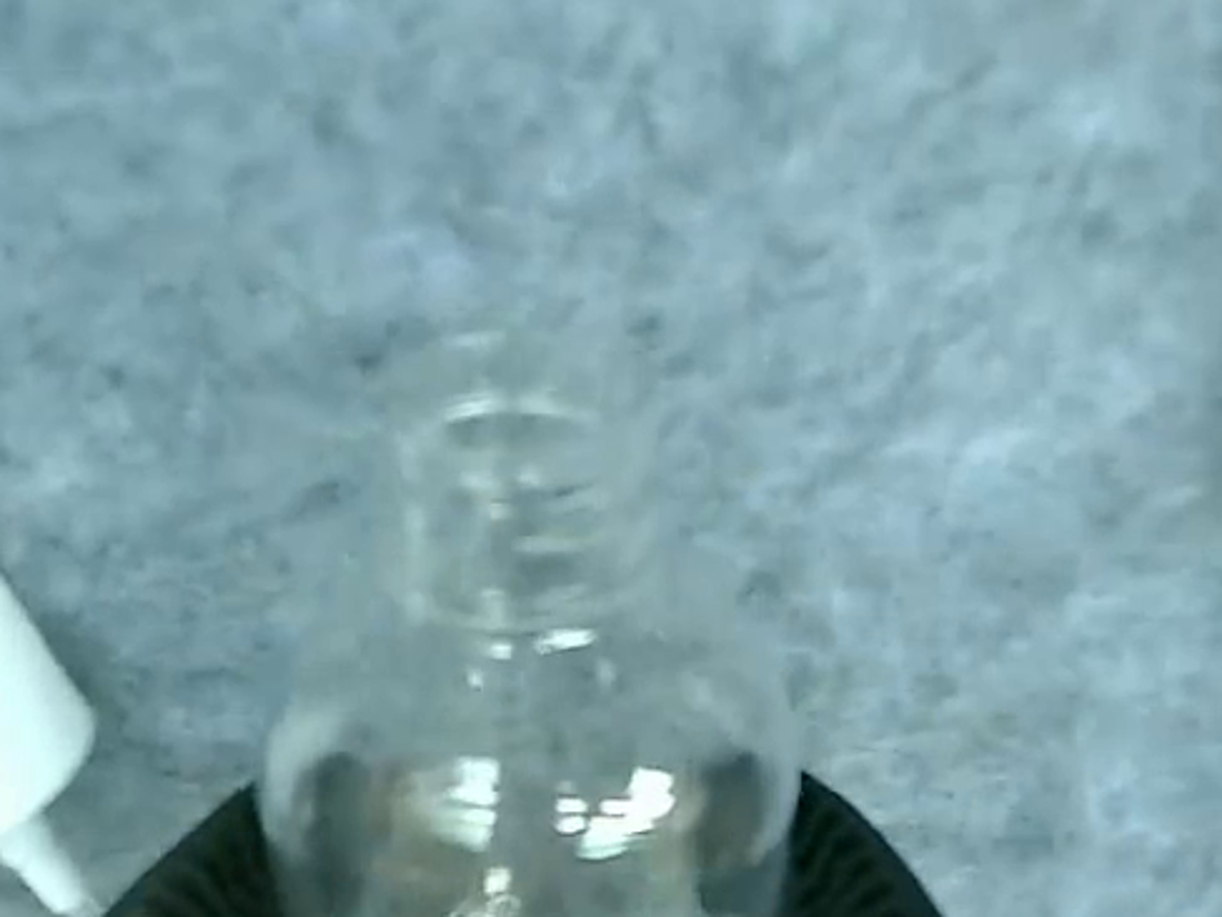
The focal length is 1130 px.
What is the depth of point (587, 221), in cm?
7.9
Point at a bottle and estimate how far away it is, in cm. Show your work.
Pixel: (529, 782)
Edges: (269, 742), (790, 742)
Size in the image = 790 - 269 = 521 px
True size ≈ 4.7 cm
Depth = focal length × true size / size in the image = 1130 × 4.7 / 521 = 10.2 cm
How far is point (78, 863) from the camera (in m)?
0.11
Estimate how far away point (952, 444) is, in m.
0.09
